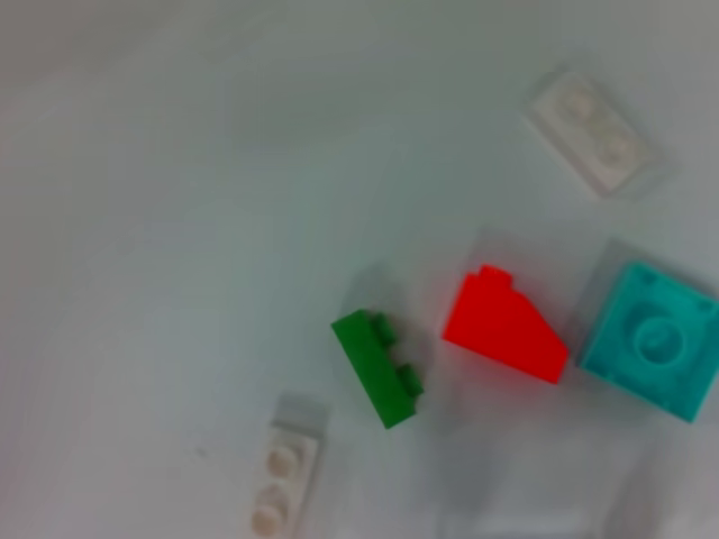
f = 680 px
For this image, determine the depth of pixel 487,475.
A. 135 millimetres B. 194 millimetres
B.

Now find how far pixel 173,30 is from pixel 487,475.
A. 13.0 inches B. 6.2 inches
B.

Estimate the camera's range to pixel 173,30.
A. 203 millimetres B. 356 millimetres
A.

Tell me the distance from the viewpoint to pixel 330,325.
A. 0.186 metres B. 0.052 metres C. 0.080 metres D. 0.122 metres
A.

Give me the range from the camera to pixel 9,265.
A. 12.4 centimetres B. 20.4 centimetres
B.

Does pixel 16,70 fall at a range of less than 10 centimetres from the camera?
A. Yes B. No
B.

